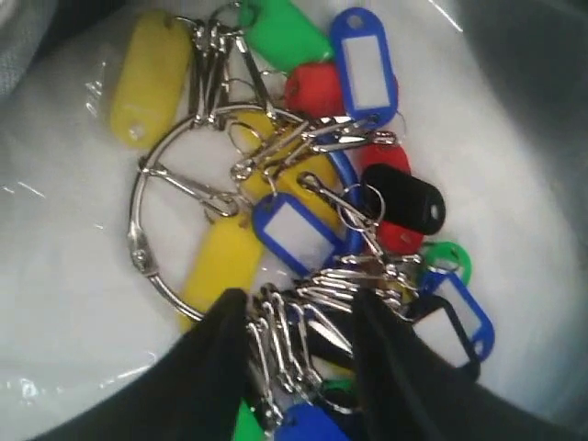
Operator: Let me know whether the point at (65, 285) is farther from the camera than 40 centimetres. Answer yes or no.
Robot: no
Operator: Let me know whether the point at (67, 73) is farther from the camera than 40 centimetres. Answer yes or no.
Robot: no
Operator: Let me know whether the point at (482, 226) is farther from the camera than 9 centimetres. Answer yes or no.
Robot: yes
Operator: Let me know whether the point at (109, 30) is farther from the camera than 7 centimetres. Answer yes or no.
Robot: yes
